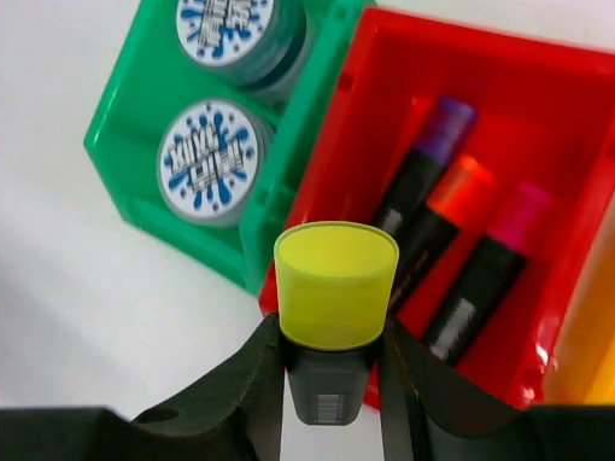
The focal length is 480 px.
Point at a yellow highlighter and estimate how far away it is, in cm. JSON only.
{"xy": [337, 267], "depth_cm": 10.6}
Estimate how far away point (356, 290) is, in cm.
10.6
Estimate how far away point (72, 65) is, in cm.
37.1
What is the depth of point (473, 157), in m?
0.257
